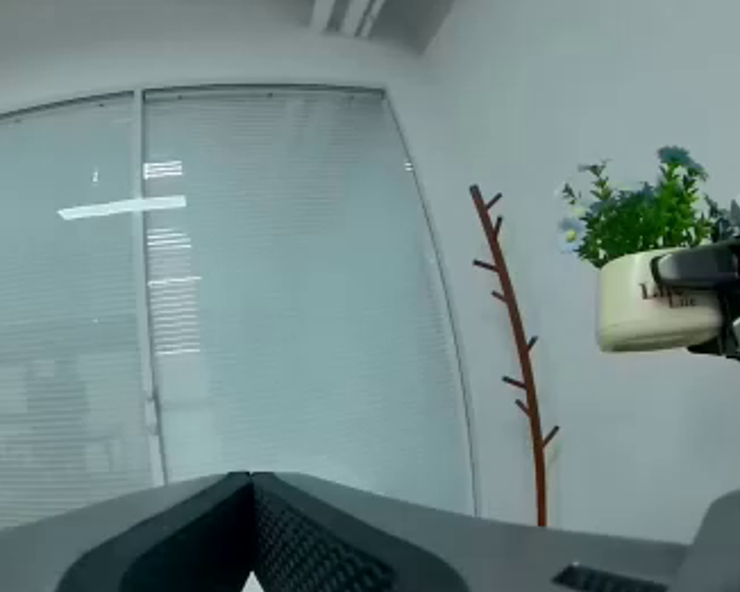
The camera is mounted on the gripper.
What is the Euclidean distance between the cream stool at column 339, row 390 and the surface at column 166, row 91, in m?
No cream stool in view, so I can't say.
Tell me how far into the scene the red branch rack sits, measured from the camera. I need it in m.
around 1.039m
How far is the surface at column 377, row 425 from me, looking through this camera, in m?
around 1.030m
